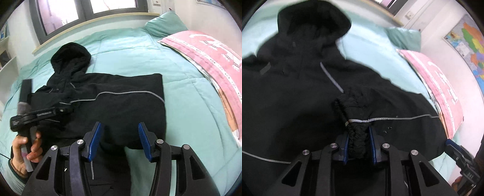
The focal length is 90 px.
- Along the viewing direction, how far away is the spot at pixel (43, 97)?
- Estimated at 31.8cm.
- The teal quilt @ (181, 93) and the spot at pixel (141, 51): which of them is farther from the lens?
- The farther one is the spot at pixel (141, 51).
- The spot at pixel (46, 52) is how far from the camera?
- 65.0cm, roughly.
